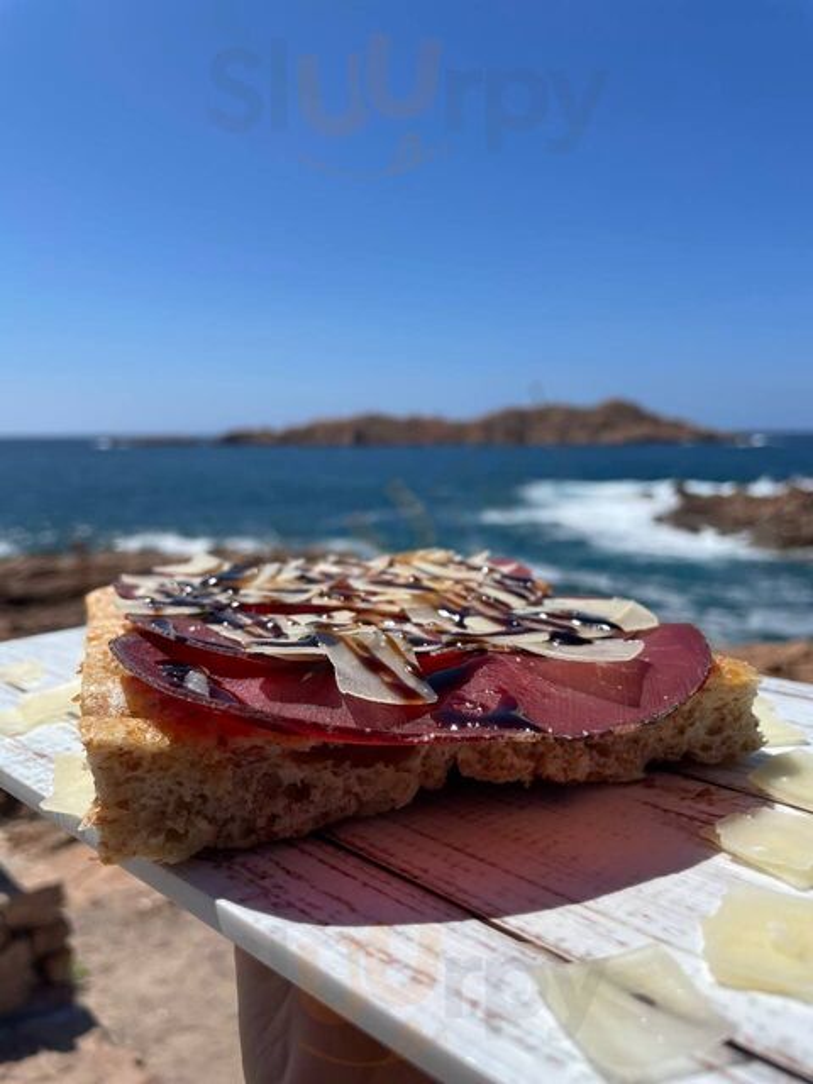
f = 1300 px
Tell me the distance between the camera and the shaved cheese flake seen at (636, 1015). about 239 millimeters
